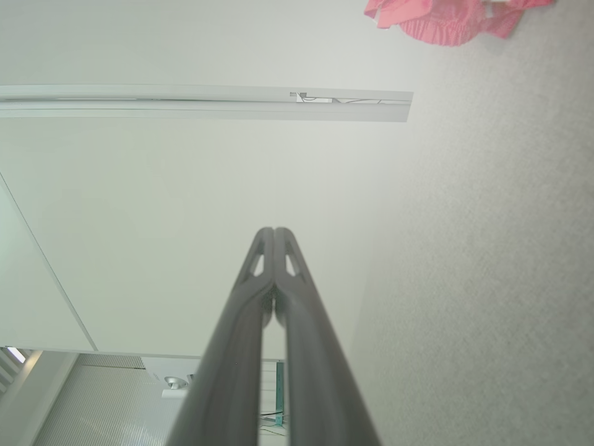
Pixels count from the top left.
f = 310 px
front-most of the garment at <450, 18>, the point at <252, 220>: garment at <450, 18>
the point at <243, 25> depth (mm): 549
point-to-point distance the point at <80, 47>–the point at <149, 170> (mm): 283
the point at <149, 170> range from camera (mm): 721
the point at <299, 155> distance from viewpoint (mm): 707
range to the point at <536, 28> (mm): 173
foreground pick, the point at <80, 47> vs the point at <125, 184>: point at <80, 47>
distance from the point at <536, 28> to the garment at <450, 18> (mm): 47
